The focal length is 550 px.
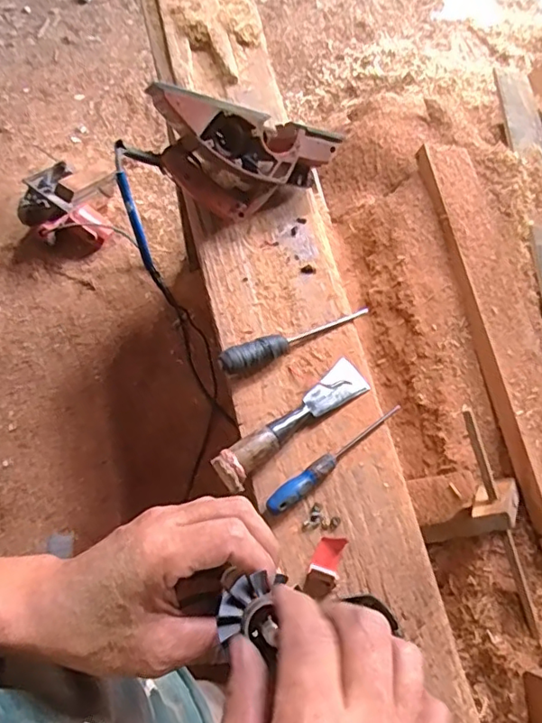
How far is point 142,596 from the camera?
29.2 cm

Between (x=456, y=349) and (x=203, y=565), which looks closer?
(x=203, y=565)

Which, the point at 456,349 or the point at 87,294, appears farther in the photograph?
the point at 87,294

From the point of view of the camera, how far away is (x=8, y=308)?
1.509m

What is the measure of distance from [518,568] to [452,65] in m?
1.507

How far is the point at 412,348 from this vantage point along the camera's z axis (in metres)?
0.962

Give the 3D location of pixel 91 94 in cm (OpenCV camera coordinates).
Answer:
(-57.9, -86.1, 178.1)

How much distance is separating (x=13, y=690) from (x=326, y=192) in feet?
3.785

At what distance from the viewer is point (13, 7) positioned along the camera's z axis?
185.6 centimetres

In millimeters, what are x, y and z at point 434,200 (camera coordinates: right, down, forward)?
(307, -302, 1033)

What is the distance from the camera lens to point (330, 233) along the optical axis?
111.3cm

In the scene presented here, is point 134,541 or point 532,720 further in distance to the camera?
point 532,720

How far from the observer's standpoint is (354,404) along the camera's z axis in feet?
2.501

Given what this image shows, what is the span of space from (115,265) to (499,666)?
4.264 feet

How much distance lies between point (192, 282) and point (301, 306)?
29.53 inches

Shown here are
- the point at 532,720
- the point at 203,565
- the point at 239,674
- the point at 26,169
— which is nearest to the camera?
the point at 239,674

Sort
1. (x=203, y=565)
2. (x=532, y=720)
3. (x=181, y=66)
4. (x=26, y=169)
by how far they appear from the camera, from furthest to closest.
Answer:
(x=26, y=169)
(x=181, y=66)
(x=532, y=720)
(x=203, y=565)

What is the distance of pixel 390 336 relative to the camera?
98.7cm

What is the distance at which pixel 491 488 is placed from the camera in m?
0.798

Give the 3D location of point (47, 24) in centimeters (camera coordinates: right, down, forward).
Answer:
(-74.8, -112.5, 185.1)

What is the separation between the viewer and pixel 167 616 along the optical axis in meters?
0.303

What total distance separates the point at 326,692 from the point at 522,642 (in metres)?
0.738

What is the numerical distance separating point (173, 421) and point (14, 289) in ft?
1.916
